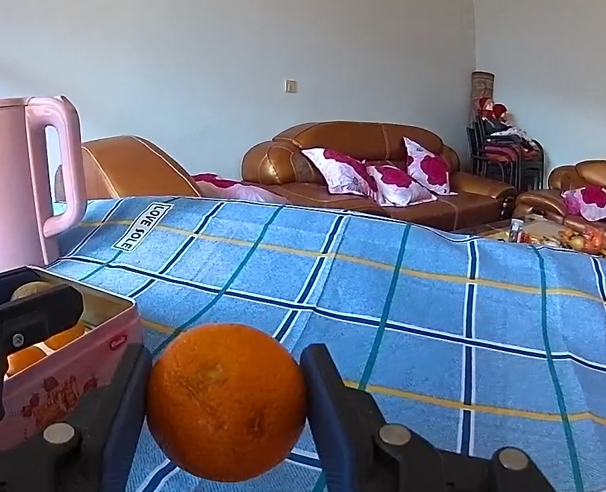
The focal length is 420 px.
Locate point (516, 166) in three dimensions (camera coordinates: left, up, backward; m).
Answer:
(-2.002, 0.711, -3.419)

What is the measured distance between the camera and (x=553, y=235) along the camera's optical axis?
1789 mm

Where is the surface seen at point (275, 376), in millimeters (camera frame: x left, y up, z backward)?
(6, -34, -104)

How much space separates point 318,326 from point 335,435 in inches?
10.37

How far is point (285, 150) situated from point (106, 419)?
8.412 feet

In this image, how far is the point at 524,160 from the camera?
3447mm

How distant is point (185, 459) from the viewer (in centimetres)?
9.3

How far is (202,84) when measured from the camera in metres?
2.417

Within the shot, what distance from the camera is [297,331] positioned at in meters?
0.338

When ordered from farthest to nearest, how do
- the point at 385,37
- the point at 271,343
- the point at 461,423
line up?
the point at 385,37 > the point at 461,423 > the point at 271,343

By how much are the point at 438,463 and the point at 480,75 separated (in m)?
4.831

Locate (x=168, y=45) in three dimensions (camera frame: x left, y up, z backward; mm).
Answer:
(772, 1229, -2211)

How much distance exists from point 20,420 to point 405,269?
0.355m

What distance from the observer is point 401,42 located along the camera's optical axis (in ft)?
10.933

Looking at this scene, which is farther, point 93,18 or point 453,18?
point 453,18

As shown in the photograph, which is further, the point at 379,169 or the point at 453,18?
the point at 453,18

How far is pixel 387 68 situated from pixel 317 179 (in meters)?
1.545

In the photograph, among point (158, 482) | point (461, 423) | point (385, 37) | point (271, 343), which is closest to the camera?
point (271, 343)

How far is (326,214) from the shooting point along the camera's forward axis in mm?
486

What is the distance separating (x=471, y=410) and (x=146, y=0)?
2.594m

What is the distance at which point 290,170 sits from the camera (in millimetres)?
2497

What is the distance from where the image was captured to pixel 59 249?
19.04 inches

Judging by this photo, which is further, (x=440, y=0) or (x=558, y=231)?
(x=440, y=0)
